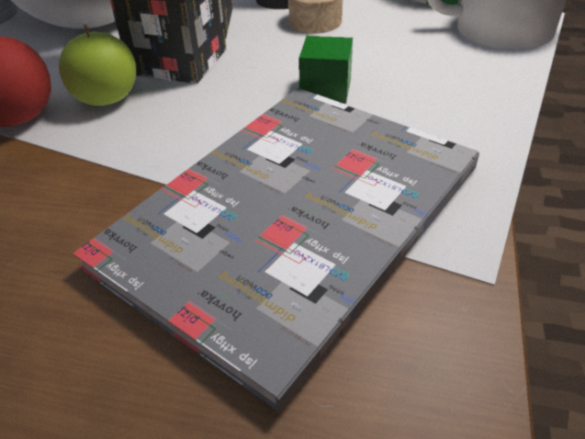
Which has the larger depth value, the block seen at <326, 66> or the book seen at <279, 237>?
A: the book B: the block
B
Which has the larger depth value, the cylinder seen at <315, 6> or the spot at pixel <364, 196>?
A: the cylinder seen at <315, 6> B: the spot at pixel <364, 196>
A
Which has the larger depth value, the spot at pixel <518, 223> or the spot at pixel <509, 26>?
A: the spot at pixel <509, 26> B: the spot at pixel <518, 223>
B
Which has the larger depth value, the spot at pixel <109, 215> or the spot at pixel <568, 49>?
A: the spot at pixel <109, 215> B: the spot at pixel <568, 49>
B
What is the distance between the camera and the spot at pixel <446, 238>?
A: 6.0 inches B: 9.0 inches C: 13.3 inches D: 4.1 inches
C
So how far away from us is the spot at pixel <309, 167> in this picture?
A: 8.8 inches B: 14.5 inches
B
